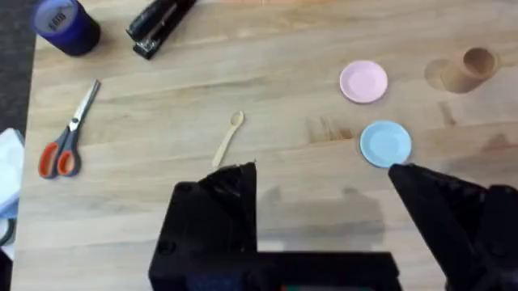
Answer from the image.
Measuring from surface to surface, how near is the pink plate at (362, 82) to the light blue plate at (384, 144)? 3.5 cm.
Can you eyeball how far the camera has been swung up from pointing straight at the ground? 16 degrees.
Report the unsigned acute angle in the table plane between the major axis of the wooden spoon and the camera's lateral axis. 62 degrees.
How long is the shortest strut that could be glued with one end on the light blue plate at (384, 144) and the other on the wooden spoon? 20.1 cm.
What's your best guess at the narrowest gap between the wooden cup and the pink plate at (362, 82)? 8.2 cm.
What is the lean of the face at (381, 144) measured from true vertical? 89 degrees.
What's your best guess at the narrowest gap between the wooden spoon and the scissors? 25.0 cm.
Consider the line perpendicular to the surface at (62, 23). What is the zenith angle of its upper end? 2 degrees.
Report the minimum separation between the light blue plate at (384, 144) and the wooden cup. 9.9 cm.
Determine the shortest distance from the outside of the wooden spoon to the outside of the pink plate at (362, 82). 17.6 cm.
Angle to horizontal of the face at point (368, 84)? 6 degrees.
